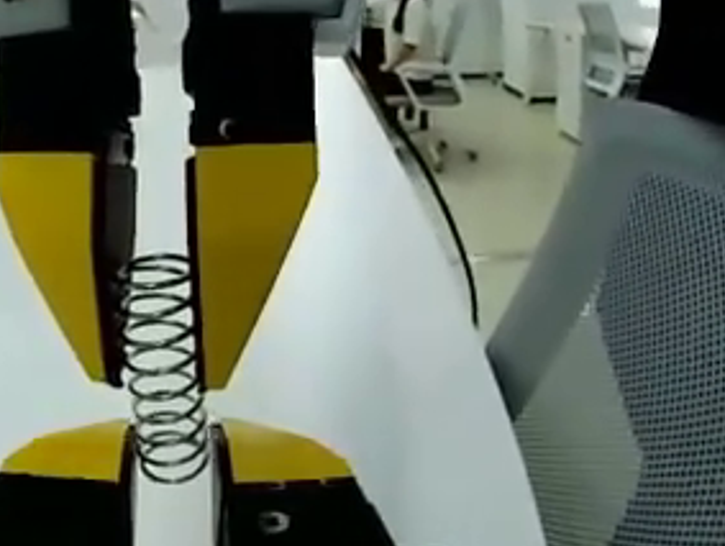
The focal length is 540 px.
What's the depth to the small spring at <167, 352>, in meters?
0.099 meters
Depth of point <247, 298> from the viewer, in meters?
0.092 meters
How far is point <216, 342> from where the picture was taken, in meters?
0.094 meters
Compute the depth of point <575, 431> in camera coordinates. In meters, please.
0.272 meters
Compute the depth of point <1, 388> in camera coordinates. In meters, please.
0.272 meters
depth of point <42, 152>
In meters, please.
0.080 meters
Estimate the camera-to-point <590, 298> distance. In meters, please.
0.288 meters
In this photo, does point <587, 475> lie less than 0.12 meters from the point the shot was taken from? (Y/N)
N
